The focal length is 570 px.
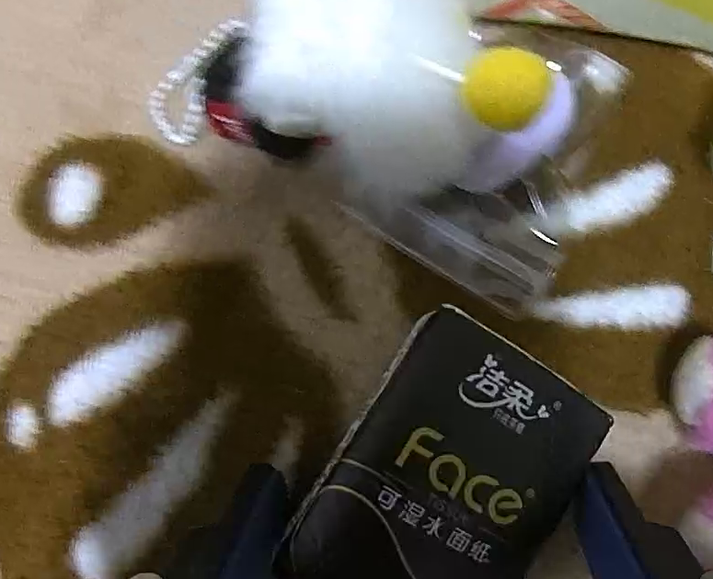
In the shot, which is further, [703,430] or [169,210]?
[169,210]

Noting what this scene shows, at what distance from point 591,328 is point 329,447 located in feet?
0.224

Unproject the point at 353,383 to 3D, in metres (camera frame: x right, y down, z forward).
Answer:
(-0.001, 0.021, 0.129)

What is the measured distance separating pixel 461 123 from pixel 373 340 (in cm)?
5.5

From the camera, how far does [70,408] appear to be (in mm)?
130

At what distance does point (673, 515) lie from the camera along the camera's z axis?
11.3 cm

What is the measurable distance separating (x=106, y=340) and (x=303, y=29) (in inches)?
3.47

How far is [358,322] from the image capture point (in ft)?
0.432

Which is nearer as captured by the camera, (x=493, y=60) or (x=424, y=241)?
(x=493, y=60)

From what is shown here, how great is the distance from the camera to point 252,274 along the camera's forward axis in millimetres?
135

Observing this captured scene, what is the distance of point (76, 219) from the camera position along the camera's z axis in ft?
0.470

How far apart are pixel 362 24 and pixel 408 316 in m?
0.067

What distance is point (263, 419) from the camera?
0.421 ft

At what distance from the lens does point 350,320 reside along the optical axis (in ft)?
0.433

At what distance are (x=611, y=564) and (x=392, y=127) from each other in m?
0.088

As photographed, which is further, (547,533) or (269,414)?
(269,414)

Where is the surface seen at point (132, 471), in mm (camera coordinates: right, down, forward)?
(-55, 43, 126)

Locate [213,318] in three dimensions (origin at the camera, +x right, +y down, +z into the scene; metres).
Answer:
(-0.034, 0.007, 0.133)

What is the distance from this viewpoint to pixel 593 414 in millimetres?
107

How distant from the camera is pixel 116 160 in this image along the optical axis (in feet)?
0.480

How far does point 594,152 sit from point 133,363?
130mm
